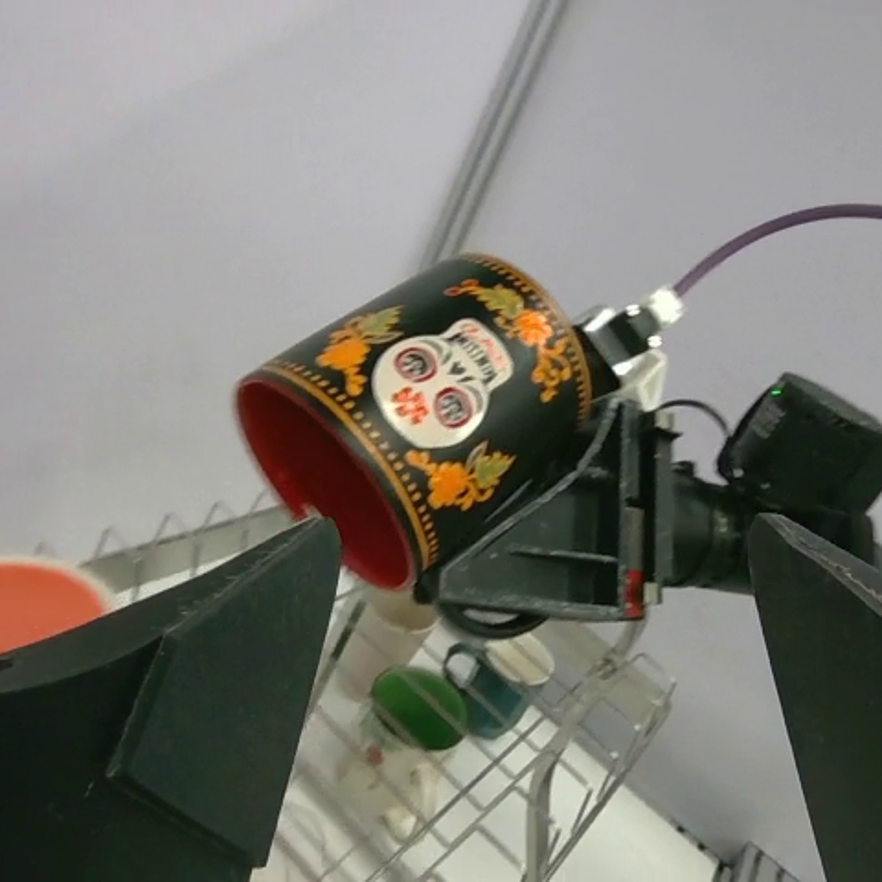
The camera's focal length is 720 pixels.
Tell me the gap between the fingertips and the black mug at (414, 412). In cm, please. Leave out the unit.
12.2
